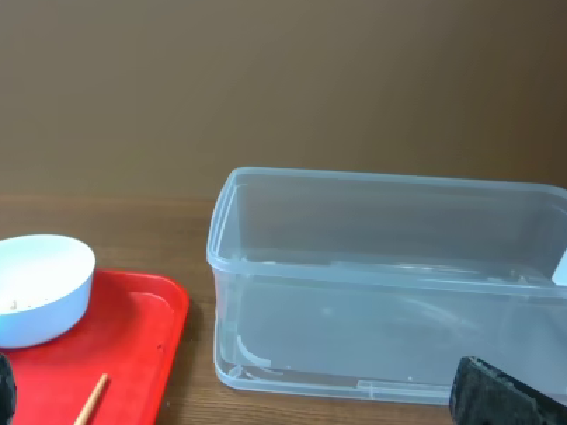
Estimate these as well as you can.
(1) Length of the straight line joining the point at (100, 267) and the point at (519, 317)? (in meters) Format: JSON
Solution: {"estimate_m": 0.373}
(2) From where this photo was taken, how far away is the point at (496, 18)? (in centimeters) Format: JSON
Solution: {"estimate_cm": 55.1}
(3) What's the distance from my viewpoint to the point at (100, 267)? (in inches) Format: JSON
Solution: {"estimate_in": 18.0}
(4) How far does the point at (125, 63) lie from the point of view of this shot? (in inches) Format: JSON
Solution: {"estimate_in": 21.4}
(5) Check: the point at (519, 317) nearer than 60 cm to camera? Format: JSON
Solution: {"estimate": true}
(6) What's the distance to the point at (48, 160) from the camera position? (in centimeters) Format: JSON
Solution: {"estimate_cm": 58.9}
